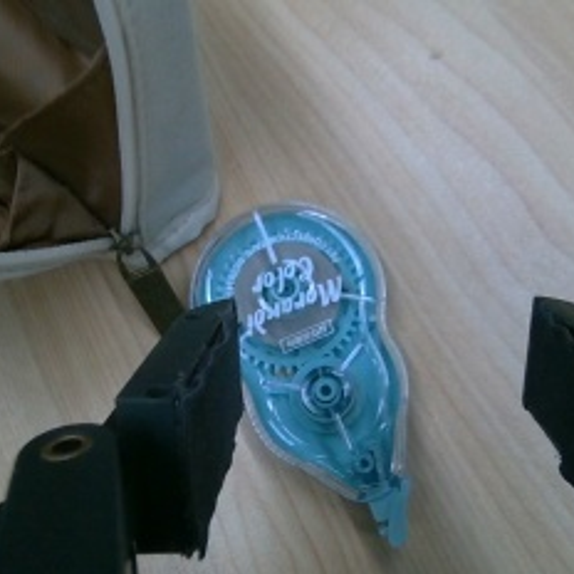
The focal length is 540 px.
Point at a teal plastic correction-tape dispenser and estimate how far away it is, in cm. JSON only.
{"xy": [310, 359], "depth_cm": 13.8}
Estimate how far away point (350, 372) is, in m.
0.138
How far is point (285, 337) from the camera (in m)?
0.138
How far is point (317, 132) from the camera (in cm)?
16.7
